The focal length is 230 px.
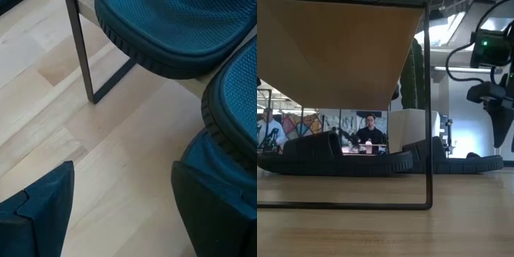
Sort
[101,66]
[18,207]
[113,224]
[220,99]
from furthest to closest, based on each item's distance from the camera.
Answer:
1. [101,66]
2. [113,224]
3. [220,99]
4. [18,207]

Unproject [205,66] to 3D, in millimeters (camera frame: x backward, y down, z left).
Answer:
(-108, -27, -33)

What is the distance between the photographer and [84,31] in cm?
30.9

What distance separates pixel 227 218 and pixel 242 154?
4.0 centimetres

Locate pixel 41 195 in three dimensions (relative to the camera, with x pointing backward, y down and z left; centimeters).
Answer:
(-6.8, 2.1, 2.7)

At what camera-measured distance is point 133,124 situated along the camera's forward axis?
275 millimetres

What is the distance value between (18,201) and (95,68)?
25.0 centimetres

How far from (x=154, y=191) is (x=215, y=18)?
18.1 cm

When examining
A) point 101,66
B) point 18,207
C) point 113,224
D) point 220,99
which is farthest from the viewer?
point 101,66

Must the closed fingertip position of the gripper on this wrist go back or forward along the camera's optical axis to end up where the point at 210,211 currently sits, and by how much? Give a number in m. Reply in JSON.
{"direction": "back", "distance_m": 0.037}

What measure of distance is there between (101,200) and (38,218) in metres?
0.19

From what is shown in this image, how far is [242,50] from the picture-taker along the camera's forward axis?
0.358 feet

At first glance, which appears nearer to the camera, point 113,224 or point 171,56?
point 171,56

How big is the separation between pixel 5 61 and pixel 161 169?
0.24m

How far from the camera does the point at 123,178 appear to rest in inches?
9.98

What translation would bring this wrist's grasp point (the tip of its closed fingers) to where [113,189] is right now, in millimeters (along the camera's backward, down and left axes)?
(-139, 46, 11)

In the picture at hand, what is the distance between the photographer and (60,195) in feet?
0.27

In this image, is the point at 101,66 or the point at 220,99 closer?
the point at 220,99

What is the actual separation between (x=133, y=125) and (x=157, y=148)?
0.04 meters

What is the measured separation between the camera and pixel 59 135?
262mm

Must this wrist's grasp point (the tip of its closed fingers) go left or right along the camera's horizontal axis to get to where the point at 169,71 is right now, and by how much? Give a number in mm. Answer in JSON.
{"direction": "right", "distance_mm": 23}

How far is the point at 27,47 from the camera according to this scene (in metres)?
0.29

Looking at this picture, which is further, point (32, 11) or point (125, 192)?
point (32, 11)

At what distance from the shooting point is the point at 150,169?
0.26m

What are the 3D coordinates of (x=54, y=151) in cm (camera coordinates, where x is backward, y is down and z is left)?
(-25.5, 2.6, 8.5)

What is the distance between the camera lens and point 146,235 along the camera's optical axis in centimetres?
23.8

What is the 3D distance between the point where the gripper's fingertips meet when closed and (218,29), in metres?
0.08
